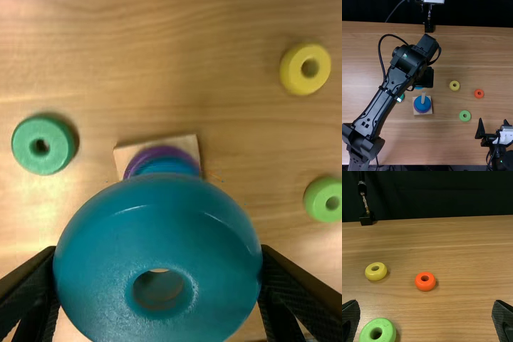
Which is nearer to us in this shot, the spot at pixel (208, 58) or the spot at pixel (278, 266)? The spot at pixel (278, 266).
depth from camera for the spot at pixel (169, 71) About 27.5cm.
Quick one: depth of the spot at pixel (6, 188)? About 28.3cm.
Depth estimate for the spot at pixel (147, 117), please. About 28.4cm.
From the spot at pixel (6, 188), how far is the spot at pixel (169, 71)? About 20.9cm.
In terms of depth, which comes first from the camera: the spot at pixel (6, 212) or the spot at pixel (184, 222)? The spot at pixel (184, 222).
